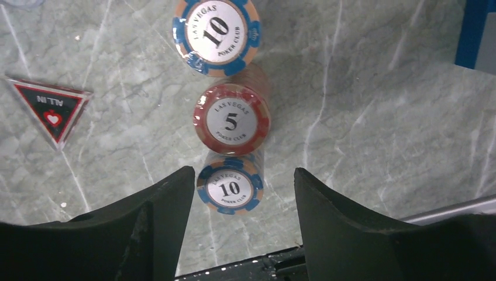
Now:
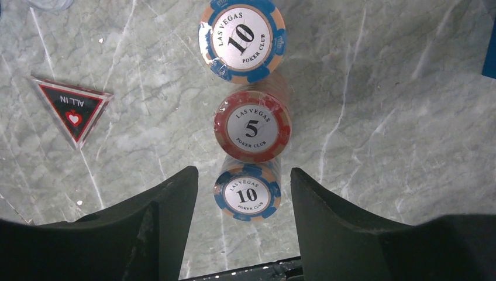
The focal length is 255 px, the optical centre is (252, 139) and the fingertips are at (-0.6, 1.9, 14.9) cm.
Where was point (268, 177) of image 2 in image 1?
[250, 170]
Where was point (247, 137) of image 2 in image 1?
[227, 131]
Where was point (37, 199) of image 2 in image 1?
[18, 203]
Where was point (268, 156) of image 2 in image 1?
[248, 148]
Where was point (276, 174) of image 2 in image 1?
[259, 167]
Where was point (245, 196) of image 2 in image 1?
[228, 190]
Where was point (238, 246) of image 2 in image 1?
[226, 242]
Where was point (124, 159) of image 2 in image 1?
[107, 158]
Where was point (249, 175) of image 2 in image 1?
[230, 168]
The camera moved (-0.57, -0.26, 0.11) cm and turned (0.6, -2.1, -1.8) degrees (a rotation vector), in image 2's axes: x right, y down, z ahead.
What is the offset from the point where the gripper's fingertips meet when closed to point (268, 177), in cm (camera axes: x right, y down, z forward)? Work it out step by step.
Match in image 1: (250, 170)
Lens distortion: small
With the camera's turn undone = (250, 170) rotated by (-0.6, 2.1, 1.8) degrees = (258, 173)
Parallax in x = 258 − 268 = -10 px
Pixels from centre = 258 − 252 = 6 px
Depth = (focal length × move right − pixels from centre × move ahead) ÷ parallax = (255 × (-0.57) − 6 × 0.11) ÷ (-10) = (-145.35 − 0.66) ÷ (-10) = -146.01 ÷ (-10) = 14.6 cm
Right of the camera = (x − centre x) × depth ÷ focal length = (268 − 252) × 14.6 ÷ 255 = 0.9 cm
Down from the camera = (y − centre y) × depth ÷ focal length = (177 − 139) × 14.6 ÷ 255 = 2.2 cm
From the fingertips = (right, down, depth) − fingertips = (0.9, 2.2, 14.6) − (-0.6, 1.9, 14.9) = (1.5, 0.3, -0.3) cm
Between the fingers? yes
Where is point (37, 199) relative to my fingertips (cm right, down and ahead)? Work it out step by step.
Match in image 1: (18, 203)
Lens distortion: small
With the camera's turn undone = (18, 203) rotated by (-0.6, 2.1, 1.8) degrees = (32, 197)
Parallax in x = 32 − 37 = -5 px, too small to triangulate
Depth by eye ≈ 26.9 cm
Right of the camera ≈ -23.1 cm
Down from the camera ≈ 6.5 cm
From the fingertips = (right, down, depth) − fingertips = (-23.1, 6.5, 26.9) − (-0.6, 1.9, 14.9) = (-22.5, 4.6, 12.0) cm
Between the fingers? no
